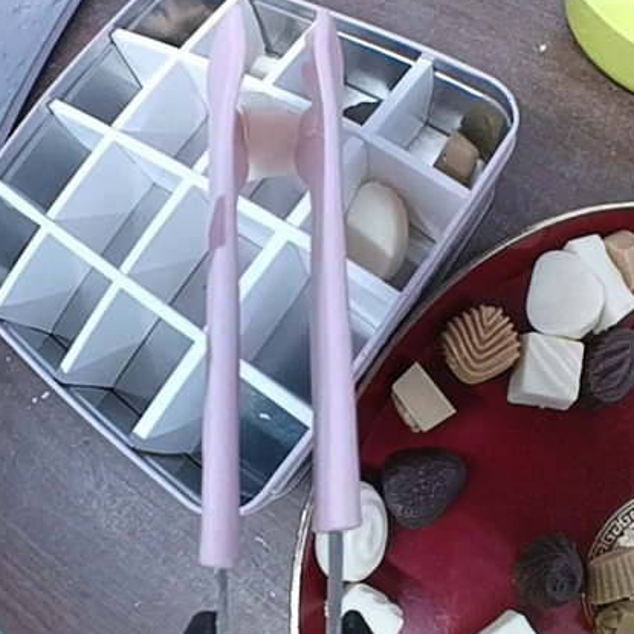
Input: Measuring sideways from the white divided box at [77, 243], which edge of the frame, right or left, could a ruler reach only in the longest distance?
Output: Right
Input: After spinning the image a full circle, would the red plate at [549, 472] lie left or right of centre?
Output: Right
